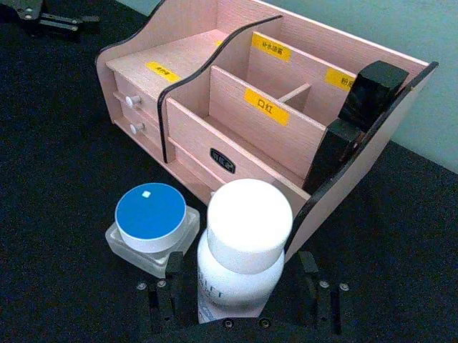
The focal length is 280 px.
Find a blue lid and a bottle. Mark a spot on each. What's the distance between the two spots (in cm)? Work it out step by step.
Blue lid: pixel (152, 210), depth ≈ 21.6 cm
Bottle: pixel (240, 254), depth ≈ 10.9 cm
Gap across the image ≈ 6.3 cm
Depth gap = 21.6 - 10.9 = 10.7 cm
Distance = sqrt(gap across the image^2 + depth gap^2) = sqrt(6.3^2 + 10.7^2) = 12.4 cm
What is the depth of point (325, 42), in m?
0.297
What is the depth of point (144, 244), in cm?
20.3
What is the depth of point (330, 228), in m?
0.283
